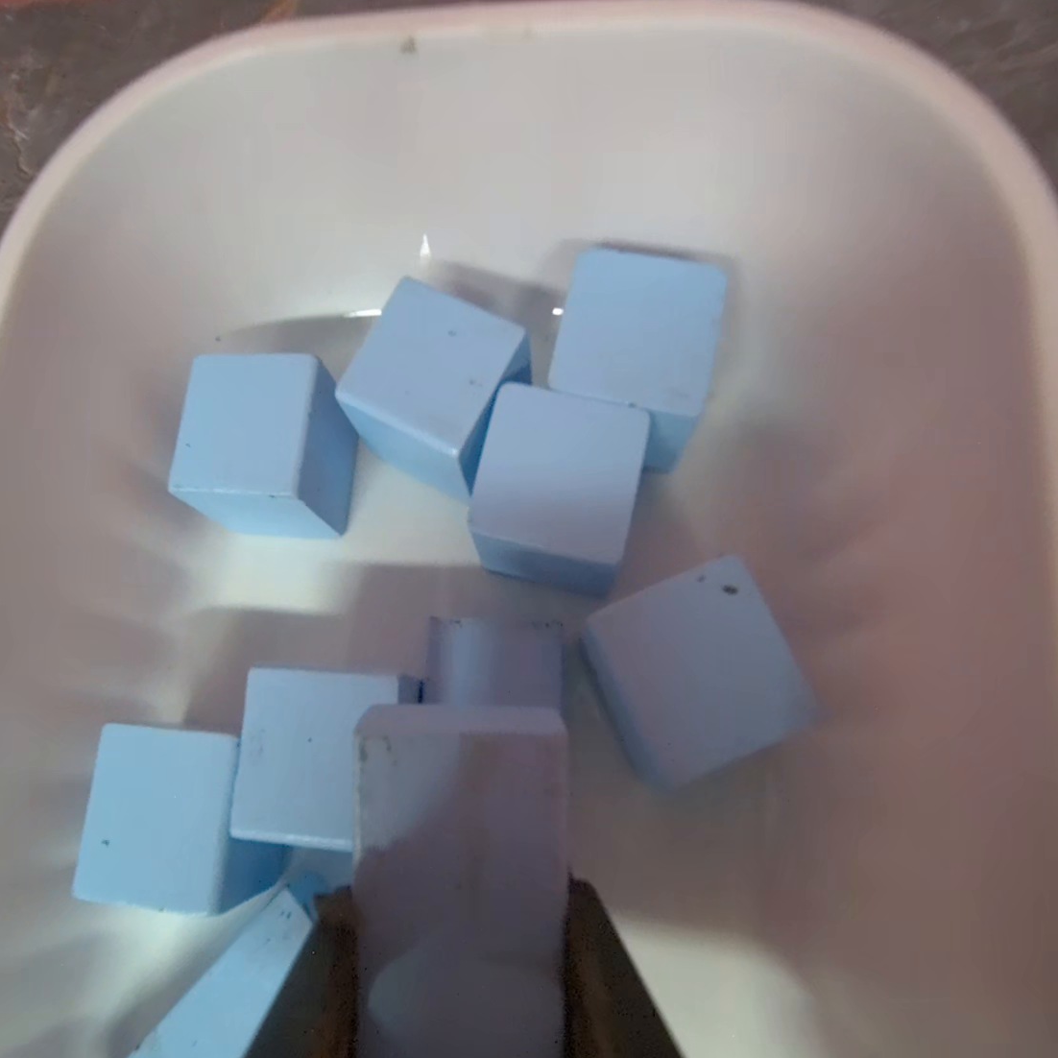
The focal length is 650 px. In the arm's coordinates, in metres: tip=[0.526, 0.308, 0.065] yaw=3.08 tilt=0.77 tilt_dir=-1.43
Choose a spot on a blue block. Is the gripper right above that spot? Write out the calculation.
Blue block: at (460, 796)
Spot straight below the gripper: (451, 932)
Error right in the picture ~ 0.005 m
Error up in the picture ~ 0.018 m
Picture right, in the arm's axes = (cos(yaw), sin(yaw)) = (cos(3.08), sin(3.08)) = (-0.998, 0.062)
Picture up, in the arm's axes = (-sin(yaw), cos(yaw)) = (-0.062, -0.998)
Move = error right * picture right + error up * picture up = 0.005 * (-0.998, 0.062) + 0.018 * (-0.062, -0.998) = (-0.006, -0.018) m
New position = tip + move = (0.526, 0.308) + (-0.006, -0.018) = (0.520, 0.290) m
Length of the move = sqrt((-0.006)**2 + (-0.018)**2) = 0.019 m
Lined up (within 0.02 m)? 0.019 < 0.02, so yes
